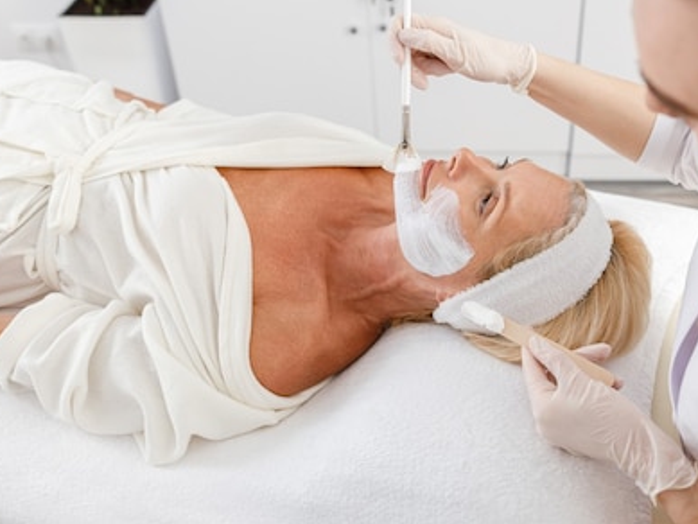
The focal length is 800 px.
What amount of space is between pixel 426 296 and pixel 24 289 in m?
0.71

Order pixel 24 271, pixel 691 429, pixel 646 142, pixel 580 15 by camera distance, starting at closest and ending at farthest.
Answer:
pixel 691 429 → pixel 646 142 → pixel 24 271 → pixel 580 15

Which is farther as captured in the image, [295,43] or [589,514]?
[295,43]

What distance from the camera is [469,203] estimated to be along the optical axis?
1.33 metres

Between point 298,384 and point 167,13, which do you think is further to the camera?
point 167,13

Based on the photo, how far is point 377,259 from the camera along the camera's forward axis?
1.39 metres

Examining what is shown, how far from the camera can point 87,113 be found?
1585 mm

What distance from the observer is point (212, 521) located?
3.75 feet

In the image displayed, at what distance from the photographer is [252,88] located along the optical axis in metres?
2.48

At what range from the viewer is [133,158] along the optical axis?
1.45 meters

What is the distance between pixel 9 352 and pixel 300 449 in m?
0.46

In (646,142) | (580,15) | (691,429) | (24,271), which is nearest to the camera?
(691,429)

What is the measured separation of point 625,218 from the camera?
1516 millimetres

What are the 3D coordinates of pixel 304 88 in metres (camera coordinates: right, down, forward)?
(-0.13, -0.53, 2.45)

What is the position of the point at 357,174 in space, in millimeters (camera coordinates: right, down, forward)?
(18, -165, 1519)

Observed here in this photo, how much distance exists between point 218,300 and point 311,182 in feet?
0.99

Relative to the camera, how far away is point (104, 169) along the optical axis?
1450 millimetres

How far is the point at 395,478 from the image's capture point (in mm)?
1109

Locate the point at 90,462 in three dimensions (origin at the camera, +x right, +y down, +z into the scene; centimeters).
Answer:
(-38, 29, 123)

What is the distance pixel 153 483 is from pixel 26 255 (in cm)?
50

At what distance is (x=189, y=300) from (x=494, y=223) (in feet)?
1.65

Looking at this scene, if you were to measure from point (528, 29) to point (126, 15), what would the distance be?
1.20 m
